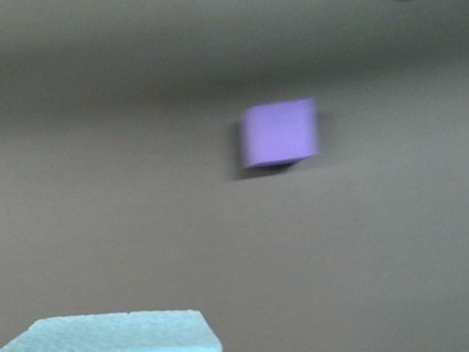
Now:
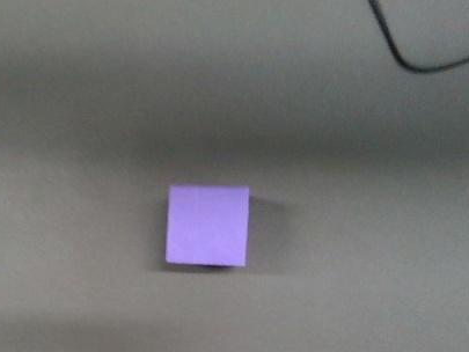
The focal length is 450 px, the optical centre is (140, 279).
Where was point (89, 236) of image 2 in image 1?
[180, 163]
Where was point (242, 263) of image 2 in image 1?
[313, 153]
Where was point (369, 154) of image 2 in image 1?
[380, 65]
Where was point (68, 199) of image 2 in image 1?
[159, 137]
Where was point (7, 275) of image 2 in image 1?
[118, 205]
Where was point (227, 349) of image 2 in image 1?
[297, 229]
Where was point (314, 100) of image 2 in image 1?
[335, 31]
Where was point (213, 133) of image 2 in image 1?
[264, 68]
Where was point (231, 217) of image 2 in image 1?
[298, 122]
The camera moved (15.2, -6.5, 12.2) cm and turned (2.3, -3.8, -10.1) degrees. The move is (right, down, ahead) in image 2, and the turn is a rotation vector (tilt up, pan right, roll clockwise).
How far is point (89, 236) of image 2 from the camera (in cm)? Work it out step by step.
Match in image 1: (180, 163)
Lens distortion: small
With the camera's turn undone = (180, 163) rotated by (-2.3, 3.8, 10.1) degrees = (228, 192)
Disparity in x = 228 - 89 = 139 px
Pixels from centre = 228 - 140 = 88 px
Depth = (focal length * move right - pixels from centre * move ahead) / disparity = (450 * 15.2 - 88 * 12.2) / 139 = (6840 - 1073.6) / 139 = 5766.4 / 139 = 41.5 cm
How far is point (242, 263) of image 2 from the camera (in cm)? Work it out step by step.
Match in image 1: (313, 153)
Lens distortion: small
With the camera's turn undone = (313, 153) rotated by (-2.3, 3.8, 10.1) degrees = (365, 204)
Disparity in x = 365 - 242 = 123 px
Pixels from centre = 365 - 140 = 225 px
Depth = (focal length * move right - pixels from centre * move ahead) / disparity = (450 * 15.2 - 225 * 12.2) / 123 = (6840 - 2745) / 123 = 4095 / 123 = 33.3 cm
